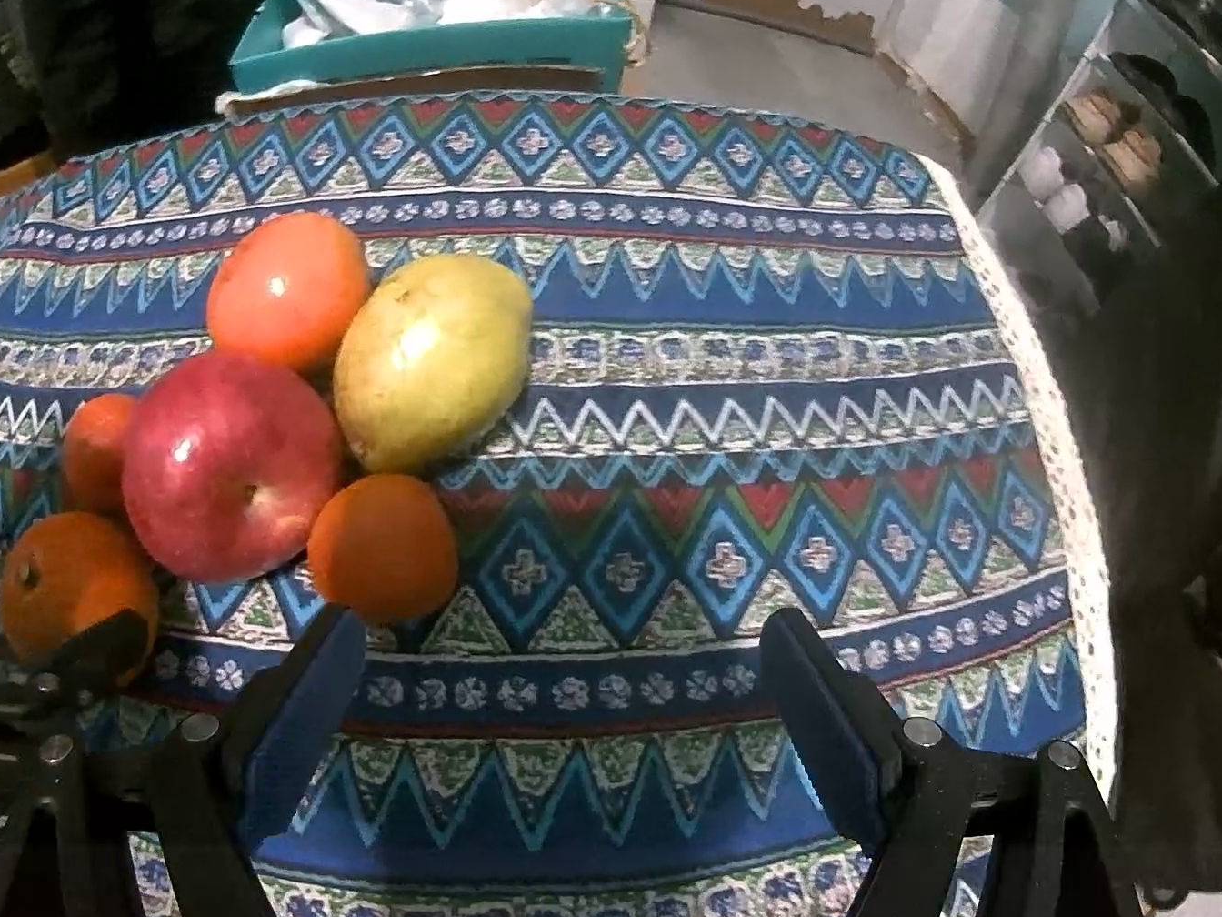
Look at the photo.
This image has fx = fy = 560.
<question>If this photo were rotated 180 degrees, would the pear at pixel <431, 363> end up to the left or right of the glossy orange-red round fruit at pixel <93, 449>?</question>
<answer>left</answer>
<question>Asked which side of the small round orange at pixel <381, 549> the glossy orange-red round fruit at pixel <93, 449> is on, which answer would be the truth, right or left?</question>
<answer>left</answer>
